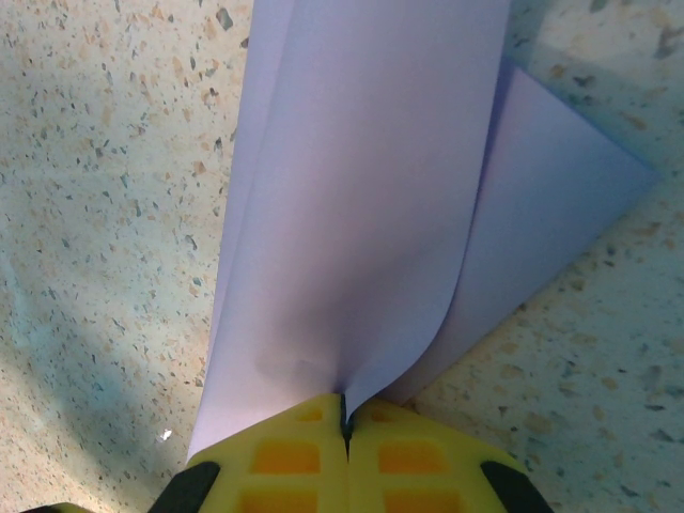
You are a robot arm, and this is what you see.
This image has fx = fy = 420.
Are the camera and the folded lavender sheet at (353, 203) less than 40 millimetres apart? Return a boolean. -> False
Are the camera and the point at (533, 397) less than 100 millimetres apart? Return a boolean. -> True
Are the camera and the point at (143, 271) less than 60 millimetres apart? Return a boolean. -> False
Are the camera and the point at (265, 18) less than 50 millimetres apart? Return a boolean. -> False
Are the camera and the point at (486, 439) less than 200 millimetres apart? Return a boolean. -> True
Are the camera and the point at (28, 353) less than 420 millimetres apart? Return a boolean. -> True
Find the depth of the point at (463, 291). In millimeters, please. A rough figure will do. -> 73 millimetres
